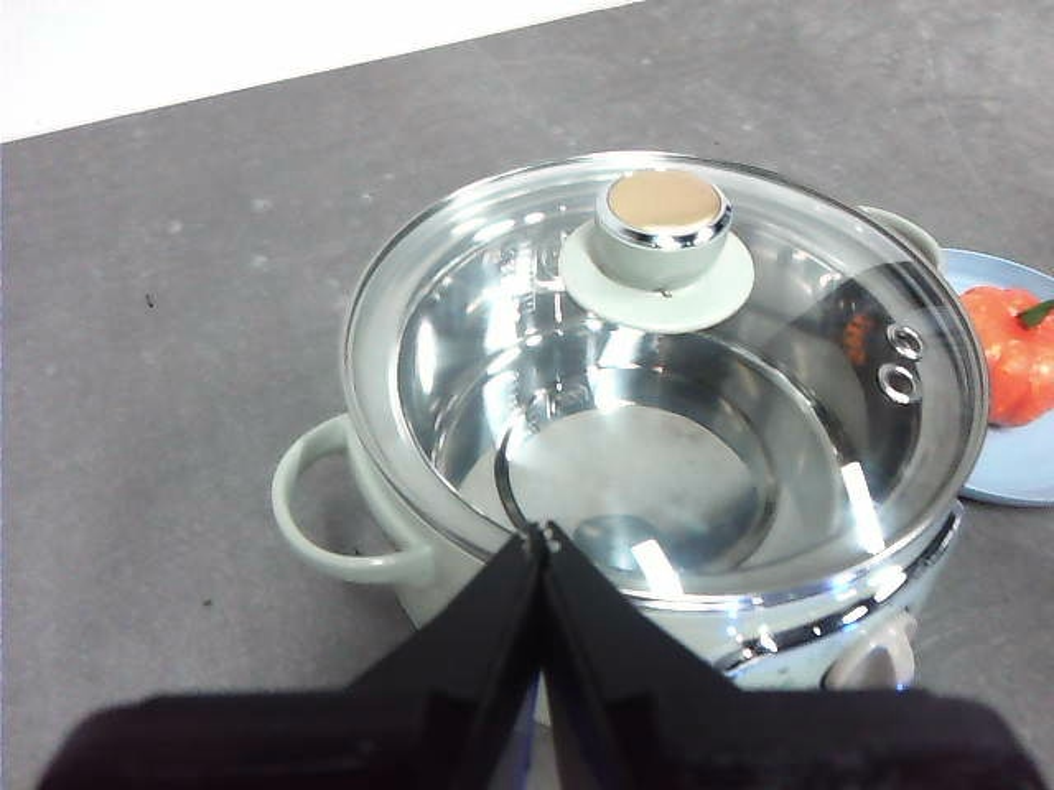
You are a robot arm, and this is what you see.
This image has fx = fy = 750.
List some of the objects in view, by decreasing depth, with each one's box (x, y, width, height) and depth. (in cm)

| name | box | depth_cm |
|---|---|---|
| blue plate | [944, 249, 110, 258] | 40.5 |
| orange bell pepper | [962, 286, 92, 140] | 39.9 |
| glass pot lid | [343, 151, 643, 450] | 38.7 |

